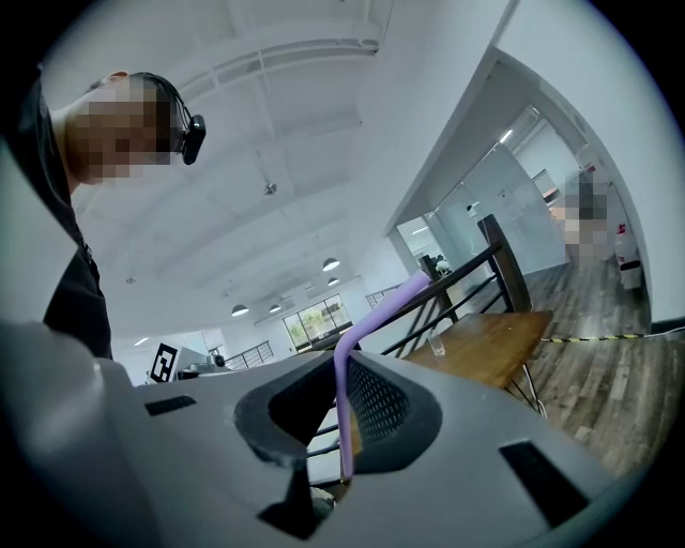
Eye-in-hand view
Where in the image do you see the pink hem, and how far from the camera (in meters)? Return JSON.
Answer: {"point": null, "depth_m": null}
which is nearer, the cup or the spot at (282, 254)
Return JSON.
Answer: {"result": "cup"}
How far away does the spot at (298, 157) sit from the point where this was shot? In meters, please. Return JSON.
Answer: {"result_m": 2.40}
